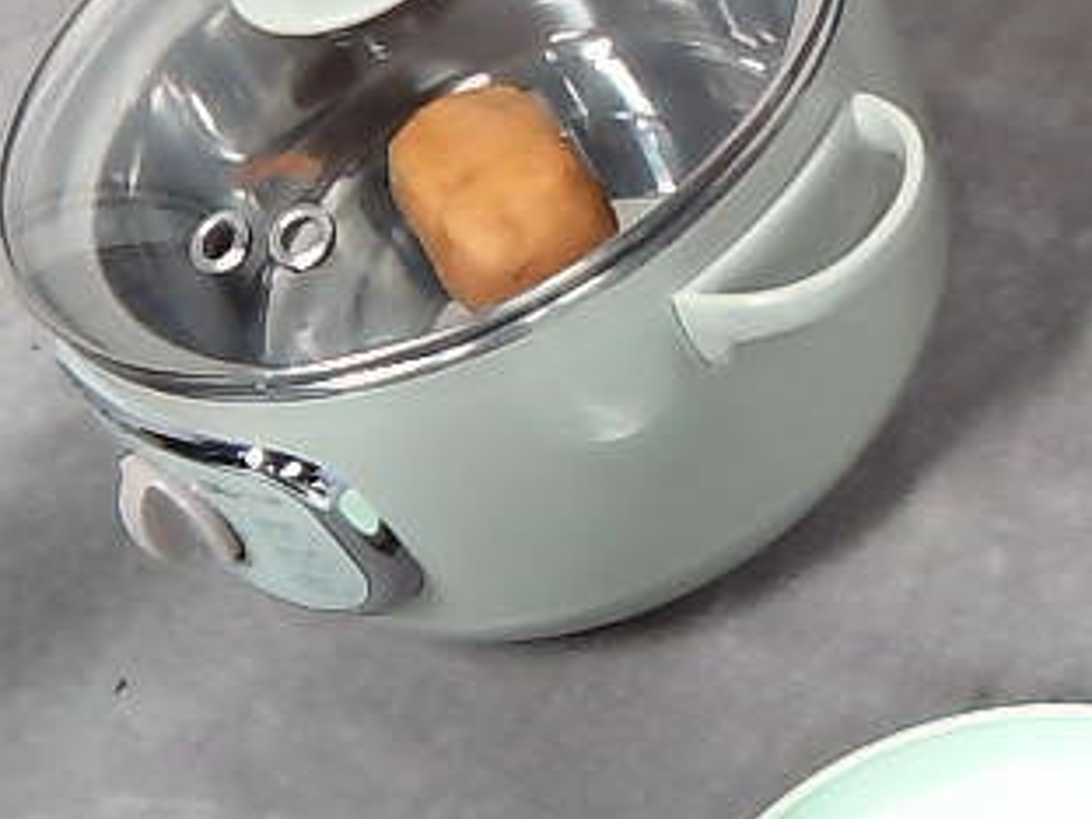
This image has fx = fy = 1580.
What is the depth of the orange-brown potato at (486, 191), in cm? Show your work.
Physical size ≈ 5.1 cm
Opposite edges: (415, 233), (573, 142)
Size in pixels = √((573 − 415)² + (233 − 142)²) = 182 px
Depth = focal length × physical size / size in pixels = 1580 × 5.1 / 182 = 44.3 cm
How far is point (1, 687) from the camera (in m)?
0.52
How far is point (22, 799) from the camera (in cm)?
49.2
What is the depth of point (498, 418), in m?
0.37
